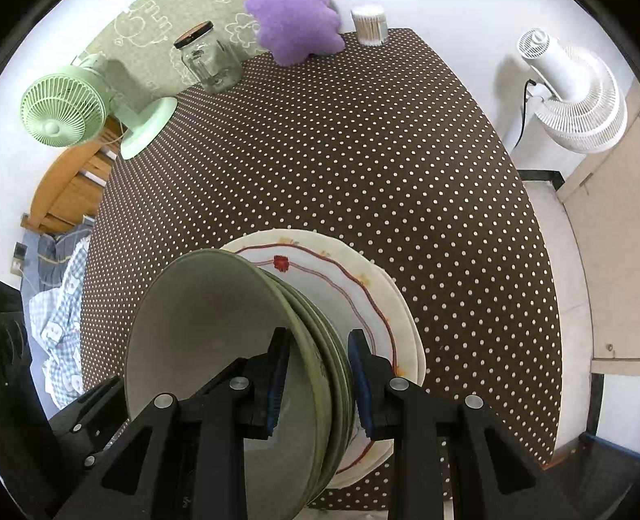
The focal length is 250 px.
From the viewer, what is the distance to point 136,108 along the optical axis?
40.3 centimetres

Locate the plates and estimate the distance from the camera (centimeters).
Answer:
[372,295], 14.6 centimeters

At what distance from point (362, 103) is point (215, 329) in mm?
282

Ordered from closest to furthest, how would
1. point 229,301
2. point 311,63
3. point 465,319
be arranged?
point 229,301 < point 465,319 < point 311,63

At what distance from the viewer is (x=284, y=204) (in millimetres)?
236

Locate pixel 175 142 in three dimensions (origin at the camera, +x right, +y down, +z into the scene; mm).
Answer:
(-234, -195, 329)

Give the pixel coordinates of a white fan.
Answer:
(571, 96)

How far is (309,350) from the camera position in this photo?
8.0 centimetres

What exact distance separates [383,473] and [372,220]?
219 millimetres

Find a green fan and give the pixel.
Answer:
[63, 106]

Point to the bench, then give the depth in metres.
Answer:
(360, 157), 0.232 metres

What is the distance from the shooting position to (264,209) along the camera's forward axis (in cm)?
24.0

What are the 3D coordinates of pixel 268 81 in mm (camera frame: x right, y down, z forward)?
(-79, -279, 315)

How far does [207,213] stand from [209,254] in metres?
0.177

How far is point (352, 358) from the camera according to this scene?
9.4cm

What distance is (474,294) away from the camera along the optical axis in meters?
0.174

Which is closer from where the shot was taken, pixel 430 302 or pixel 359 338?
pixel 359 338

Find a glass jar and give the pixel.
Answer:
(208, 62)

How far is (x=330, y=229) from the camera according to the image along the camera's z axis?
0.713ft

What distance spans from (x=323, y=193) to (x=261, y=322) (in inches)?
5.74

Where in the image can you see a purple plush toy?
[293,27]

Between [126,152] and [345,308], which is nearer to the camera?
[345,308]

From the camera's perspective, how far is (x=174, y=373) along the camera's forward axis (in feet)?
0.377
